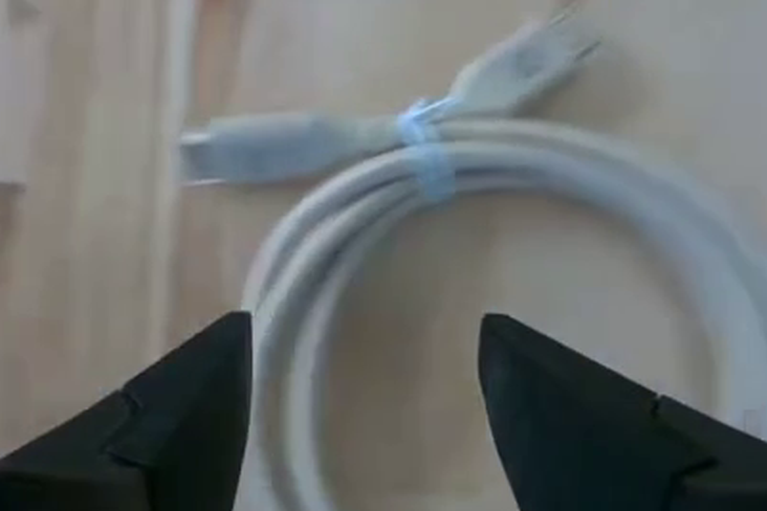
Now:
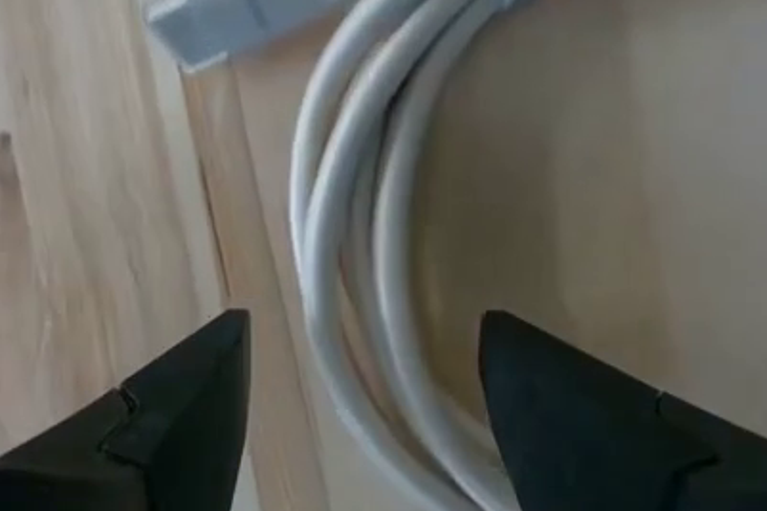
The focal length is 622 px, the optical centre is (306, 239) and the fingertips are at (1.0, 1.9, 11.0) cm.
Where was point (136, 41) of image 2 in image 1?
[153, 151]
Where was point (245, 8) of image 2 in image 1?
[250, 156]
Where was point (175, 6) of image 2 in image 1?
[202, 139]
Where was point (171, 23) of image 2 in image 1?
[195, 149]
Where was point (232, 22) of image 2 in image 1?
[237, 162]
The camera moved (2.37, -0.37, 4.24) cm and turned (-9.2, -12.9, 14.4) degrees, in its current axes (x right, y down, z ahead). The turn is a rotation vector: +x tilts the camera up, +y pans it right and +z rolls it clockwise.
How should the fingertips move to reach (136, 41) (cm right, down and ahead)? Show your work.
Match in image 1: (153, 151)
Lens distortion: small
Without the rotation = (153, 151) rotated by (9.2, 12.9, -14.4) degrees = (263, 75)
Shift in x = 263 - 136 = 127 px
Pixels from centre = 263 - 306 = -43 px
Depth = (focal length * move right - pixels from centre * move ahead) / shift = (622 * 2.37 - (-43) * 4.24) / 127 = (1474.14 - (-182.32)) / 127 = 1656.46 / 127 = 13.0 cm
Right of the camera = (x - centre x) * depth / focal length = (136 - 306) * 13.0 / 622 = -3.6 cm
Down from the camera = (y - centre y) * depth / focal length = (41 - 239) * 13.0 / 622 = -4.1 cm
From the fingertips = (right, down, depth) - fingertips = (-3.6, -4.1, 13.0) - (1.0, 1.9, 11.0) = (-4.6, -6.0, 2.0) cm
Would the fingertips close on that exact spot? no
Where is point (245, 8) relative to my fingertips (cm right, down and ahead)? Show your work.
Match in image 1: (250, 156)
Lens distortion: small
Without the rotation = (250, 156) rotated by (9.2, 12.9, -14.4) degrees = (357, 51)
Shift in x = 357 - 245 = 112 px
Pixels from centre = 357 - 306 = 51 px
Depth = (focal length * move right - pixels from centre * move ahead) / shift = (622 * 2.37 - 51 * 4.24) / 112 = (1474.14 - 216.24) / 112 = 1257.9 / 112 = 11.2 cm
Right of the camera = (x - centre x) * depth / focal length = (245 - 306) * 11.2 / 622 = -1.1 cm
Down from the camera = (y - centre y) * depth / focal length = (8 - 239) * 11.2 / 622 = -4.2 cm
From the fingertips = (right, down, depth) - fingertips = (-1.1, -4.2, 11.2) - (1.0, 1.9, 11.0) = (-2.1, -6.1, 0.2) cm
Would the fingertips close on that exact spot? no
